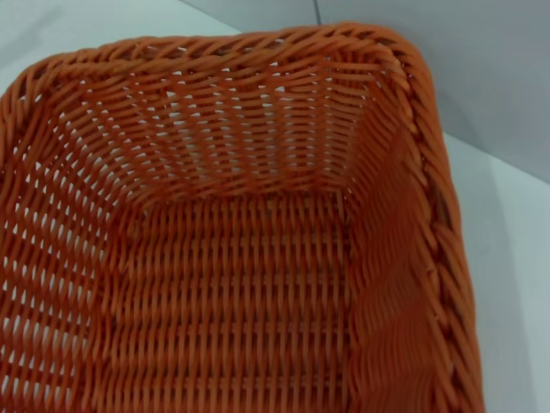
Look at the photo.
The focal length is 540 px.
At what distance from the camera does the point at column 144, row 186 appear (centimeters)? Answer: 32.9 centimeters from the camera.
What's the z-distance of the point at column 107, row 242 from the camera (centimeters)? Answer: About 32.3 centimeters.
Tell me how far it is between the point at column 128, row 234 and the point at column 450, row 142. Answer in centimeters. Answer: 20.3 centimeters or so.
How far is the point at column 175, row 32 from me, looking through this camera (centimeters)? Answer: About 40.1 centimeters.
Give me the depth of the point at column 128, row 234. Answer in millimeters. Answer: 331 millimeters, roughly.
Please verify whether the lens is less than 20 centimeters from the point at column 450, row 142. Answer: No
